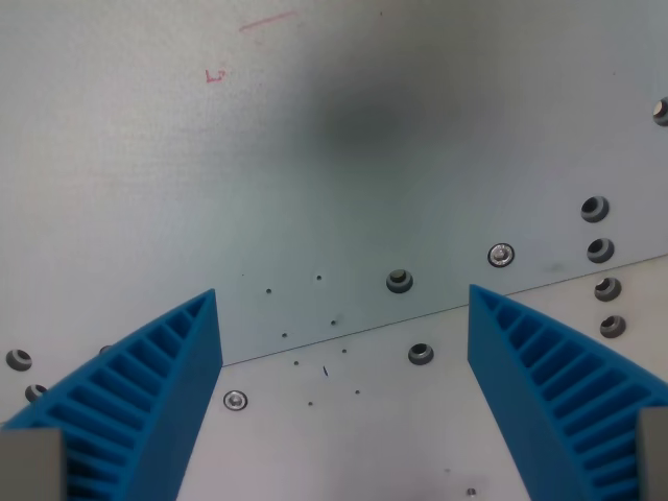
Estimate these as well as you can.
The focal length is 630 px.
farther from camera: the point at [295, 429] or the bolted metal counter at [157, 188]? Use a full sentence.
Between the point at [295, 429] and the bolted metal counter at [157, 188], the one lying at greater depth is the point at [295, 429].
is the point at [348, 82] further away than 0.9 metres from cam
no
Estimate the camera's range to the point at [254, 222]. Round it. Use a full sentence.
From the lens, the point at [254, 222] is about 0.47 metres away.
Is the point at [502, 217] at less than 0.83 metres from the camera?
yes
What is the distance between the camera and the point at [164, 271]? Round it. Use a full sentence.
The point at [164, 271] appears at a camera distance of 0.48 metres.
